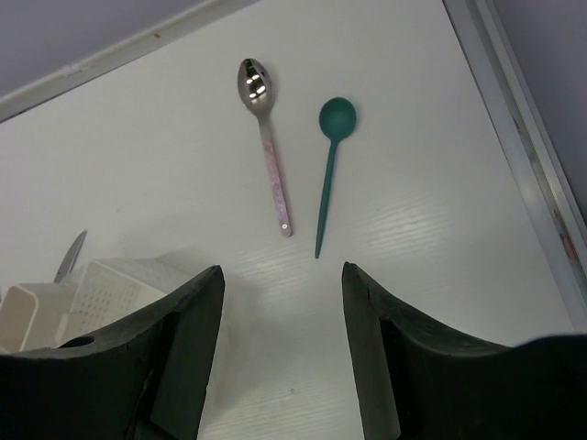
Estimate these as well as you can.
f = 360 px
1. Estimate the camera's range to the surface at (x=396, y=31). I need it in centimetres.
39.9
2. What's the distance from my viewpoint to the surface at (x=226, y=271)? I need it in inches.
16.7
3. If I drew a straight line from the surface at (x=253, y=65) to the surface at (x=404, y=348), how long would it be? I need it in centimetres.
39.8
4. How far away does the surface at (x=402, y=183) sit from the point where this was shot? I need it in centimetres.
38.4
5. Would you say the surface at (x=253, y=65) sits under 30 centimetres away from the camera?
No
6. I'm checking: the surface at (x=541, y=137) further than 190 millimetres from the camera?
Yes
